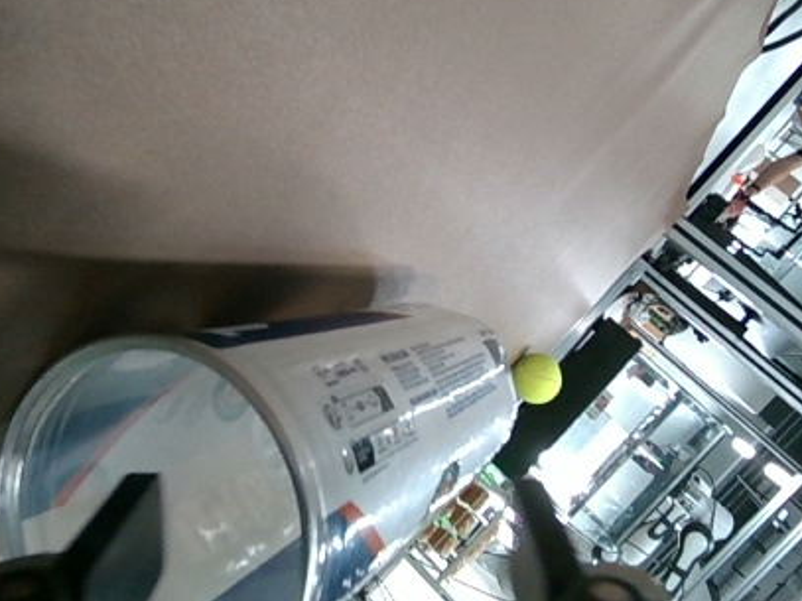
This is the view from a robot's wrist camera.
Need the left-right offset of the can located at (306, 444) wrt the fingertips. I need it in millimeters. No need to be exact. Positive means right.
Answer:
-5
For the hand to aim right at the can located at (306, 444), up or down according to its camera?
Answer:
up
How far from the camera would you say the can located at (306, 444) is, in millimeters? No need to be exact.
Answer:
150
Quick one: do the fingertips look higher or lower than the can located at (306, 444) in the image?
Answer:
lower
